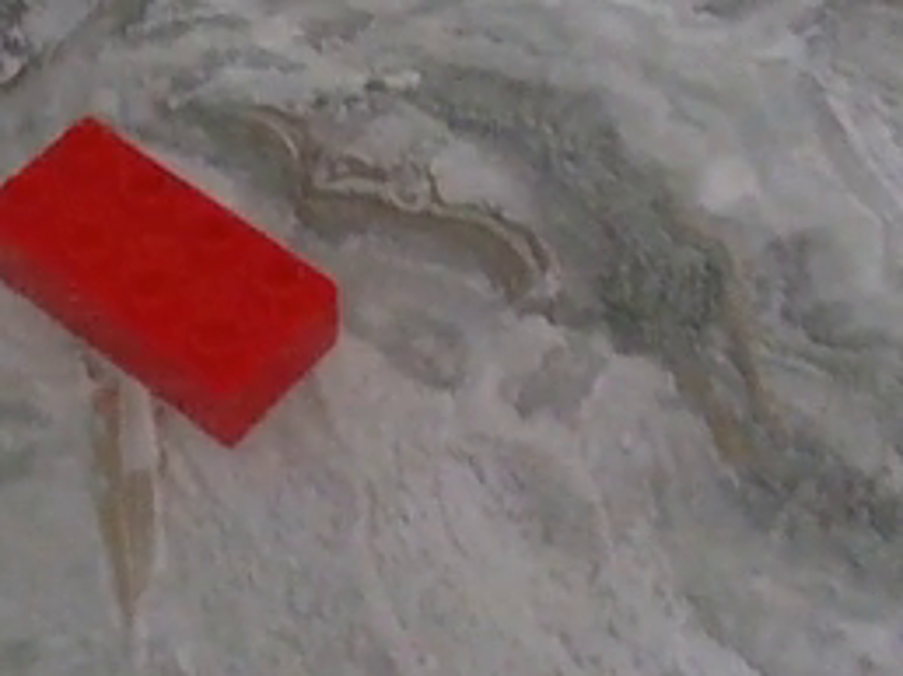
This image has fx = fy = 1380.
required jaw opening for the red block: 1.4in.
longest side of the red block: 2.6in.
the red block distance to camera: 10.0in.
